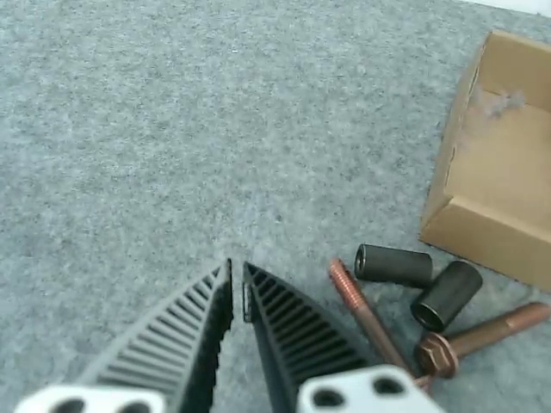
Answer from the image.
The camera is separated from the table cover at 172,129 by 245 mm.
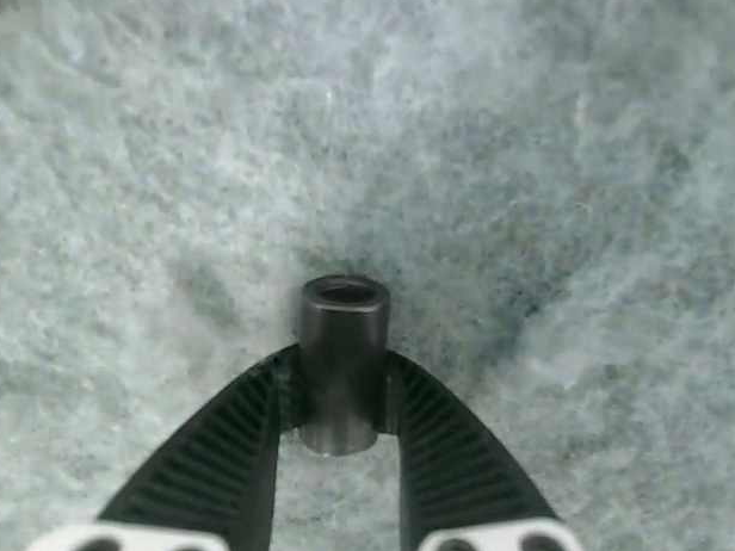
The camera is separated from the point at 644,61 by 99 mm.
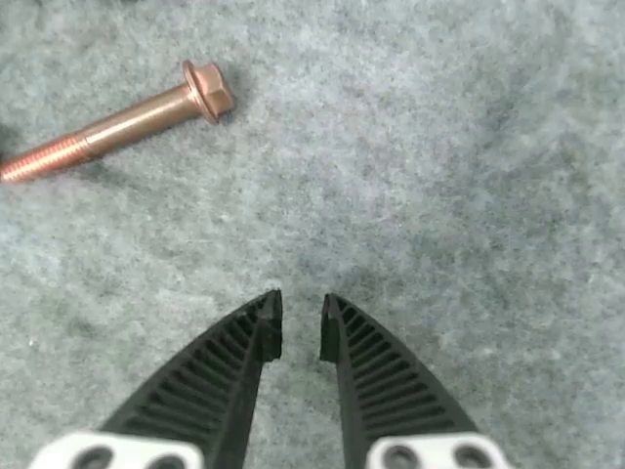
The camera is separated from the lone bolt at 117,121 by 139 mm.
